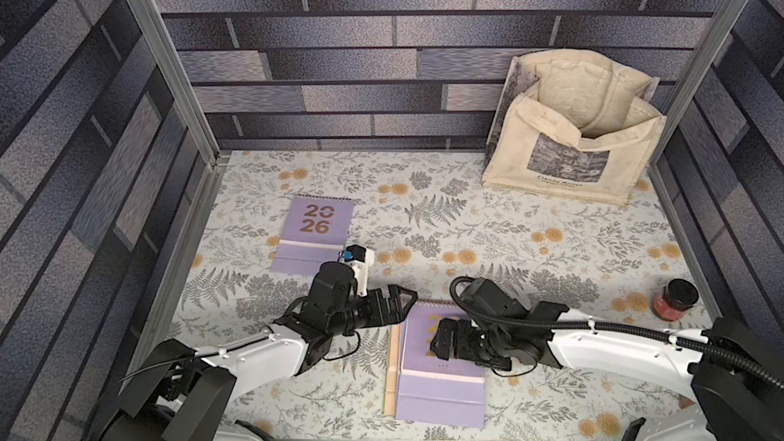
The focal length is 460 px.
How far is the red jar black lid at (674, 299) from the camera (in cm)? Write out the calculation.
Opposite edges: (657, 316), (691, 282)
Real size ≈ 9.4 cm
Apparent size = √((691 − 657)² + (316 − 282)²) = 48 px
Distance = focal length × real size / apparent size = 460 × 9.4 / 48 = 90.1 cm
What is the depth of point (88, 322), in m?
0.798
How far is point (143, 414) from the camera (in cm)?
45.3
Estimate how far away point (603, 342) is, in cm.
54.8
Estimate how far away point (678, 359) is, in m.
0.476
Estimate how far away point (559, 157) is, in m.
1.048
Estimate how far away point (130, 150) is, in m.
0.918
